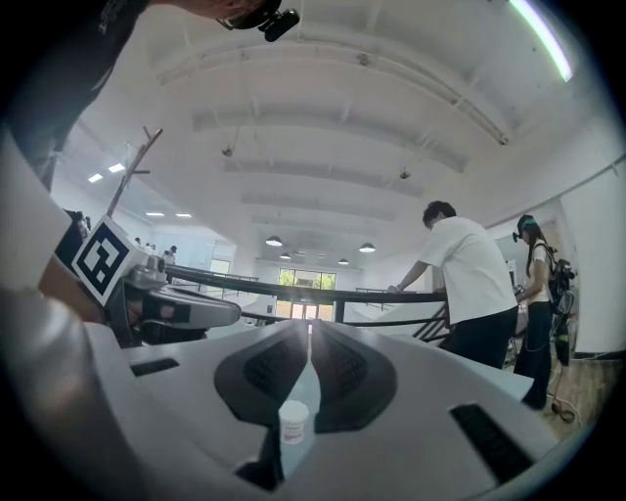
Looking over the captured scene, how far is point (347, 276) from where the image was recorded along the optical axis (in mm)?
6974

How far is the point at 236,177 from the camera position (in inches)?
143.26

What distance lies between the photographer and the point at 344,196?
164.19 inches

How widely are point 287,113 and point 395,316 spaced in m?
4.093

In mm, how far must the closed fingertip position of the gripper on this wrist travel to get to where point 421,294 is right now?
1351

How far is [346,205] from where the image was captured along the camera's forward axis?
4.610m

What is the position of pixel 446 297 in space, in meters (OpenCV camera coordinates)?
(1.210, 0.475, 1.043)

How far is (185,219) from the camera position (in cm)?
465.0

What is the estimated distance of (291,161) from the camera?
3.239m

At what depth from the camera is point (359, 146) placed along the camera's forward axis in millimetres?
2608

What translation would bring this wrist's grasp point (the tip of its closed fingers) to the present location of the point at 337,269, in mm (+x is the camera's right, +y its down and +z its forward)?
(1171, 1090, 6944)

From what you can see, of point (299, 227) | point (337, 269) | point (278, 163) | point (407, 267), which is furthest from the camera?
point (337, 269)

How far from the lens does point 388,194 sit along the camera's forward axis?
3.784 m

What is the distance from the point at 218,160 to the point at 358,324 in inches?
167.49

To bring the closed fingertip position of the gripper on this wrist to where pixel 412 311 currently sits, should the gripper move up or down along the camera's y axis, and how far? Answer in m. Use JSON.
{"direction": "down", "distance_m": 1.193}

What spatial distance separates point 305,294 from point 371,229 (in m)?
5.216

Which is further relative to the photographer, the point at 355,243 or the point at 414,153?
the point at 355,243

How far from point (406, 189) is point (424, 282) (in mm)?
2698

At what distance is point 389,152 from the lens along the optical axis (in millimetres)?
2569

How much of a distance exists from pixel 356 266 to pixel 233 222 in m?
5.812

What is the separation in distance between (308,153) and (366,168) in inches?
54.76

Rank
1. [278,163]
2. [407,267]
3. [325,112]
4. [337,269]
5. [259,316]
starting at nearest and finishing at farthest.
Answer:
[259,316] < [325,112] < [278,163] < [407,267] < [337,269]

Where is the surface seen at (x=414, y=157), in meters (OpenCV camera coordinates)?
(1.987, -1.763, 2.342)

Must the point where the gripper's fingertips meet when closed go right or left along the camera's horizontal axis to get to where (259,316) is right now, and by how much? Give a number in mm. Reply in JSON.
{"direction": "left", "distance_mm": 376}

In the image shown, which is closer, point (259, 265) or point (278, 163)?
point (278, 163)

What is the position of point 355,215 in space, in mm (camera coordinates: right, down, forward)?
(1411, -1026, 4860)
